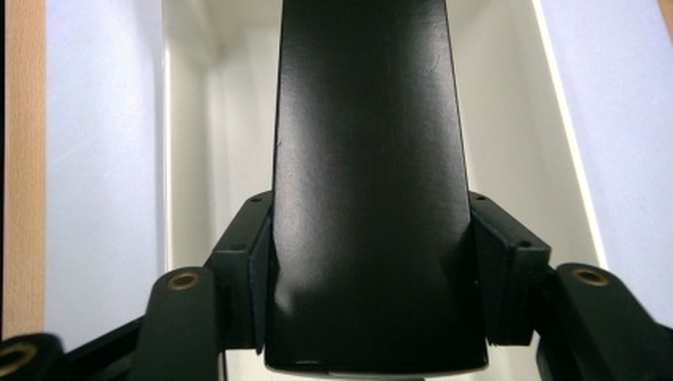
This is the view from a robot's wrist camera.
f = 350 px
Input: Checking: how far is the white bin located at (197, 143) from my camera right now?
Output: The camera is 215 mm from the white bin located at (197, 143).
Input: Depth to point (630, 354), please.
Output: Depth: 49 mm.
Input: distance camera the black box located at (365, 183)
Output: 87 mm, roughly.
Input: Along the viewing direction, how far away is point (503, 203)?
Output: Somewhere near 222 mm.
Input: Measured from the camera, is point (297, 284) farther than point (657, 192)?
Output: Nope
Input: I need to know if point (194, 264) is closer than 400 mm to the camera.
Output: Yep
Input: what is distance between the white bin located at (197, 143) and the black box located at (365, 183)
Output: I'd say 160 mm.
